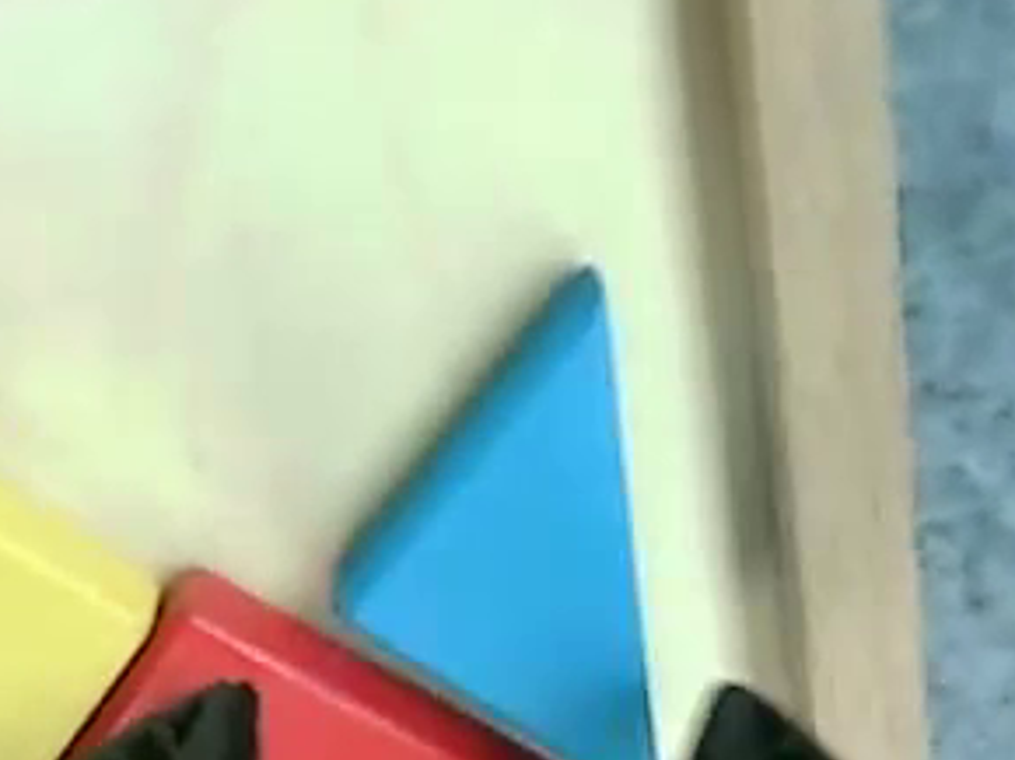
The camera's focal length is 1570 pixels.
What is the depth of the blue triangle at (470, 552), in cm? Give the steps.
True size ≈ 2.4 cm
Endpoints: (340, 566), (633, 535)
Size in the image = √((633 - 340)² + (566 - 535)²) = 295 px
Depth = focal length · true size / size in the image = 1570 · 2.4 / 295 = 12.8 cm
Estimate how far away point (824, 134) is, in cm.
11.4
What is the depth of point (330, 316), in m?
0.125
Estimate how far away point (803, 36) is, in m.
0.112
